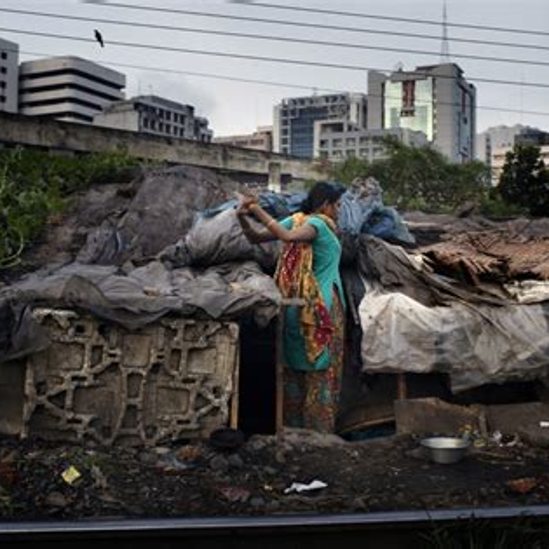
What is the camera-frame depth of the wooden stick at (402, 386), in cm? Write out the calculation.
Opposite edges: (401, 372), (402, 400)
True size parallel to the image plane ≈ 25.1 cm
Apparent size = √((402 − 401)² + (400 − 372)²) = 28 px
Focal length ≈ 720 px
Distance from the camera = focal length × true size ÷ apparent size = 720 × 25.1 ÷ 28 = 645.4 cm
